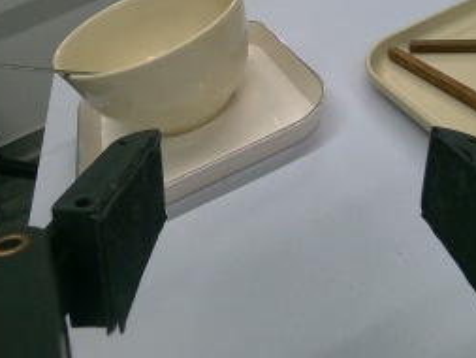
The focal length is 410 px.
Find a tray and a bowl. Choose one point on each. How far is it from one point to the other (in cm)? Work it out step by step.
Tray: at (268, 119), depth ≈ 24.9 cm
Bowl: at (162, 23), depth ≈ 30.0 cm
Difference in the image plane ≈ 10.4 cm
Depth difference = 30.0 − 24.9 = 5.1 cm
Straight-line distance = √(difference in the image plane² + depth difference²) = √(10.4² + 5.1²) = 11.6 cm
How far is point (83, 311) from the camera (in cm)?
7.1
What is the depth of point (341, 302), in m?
0.154
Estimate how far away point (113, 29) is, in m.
0.288
